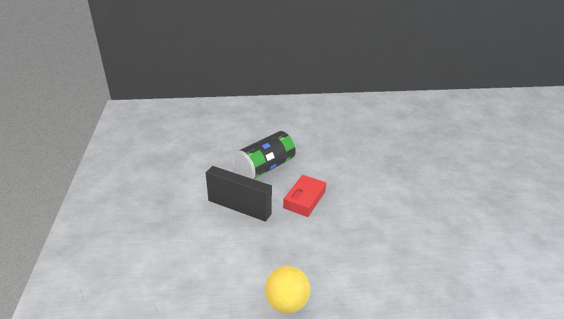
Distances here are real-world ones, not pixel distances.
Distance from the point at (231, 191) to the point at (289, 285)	241 mm
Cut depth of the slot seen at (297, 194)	6 mm
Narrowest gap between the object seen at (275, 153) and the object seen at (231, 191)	57 mm
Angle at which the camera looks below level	36°
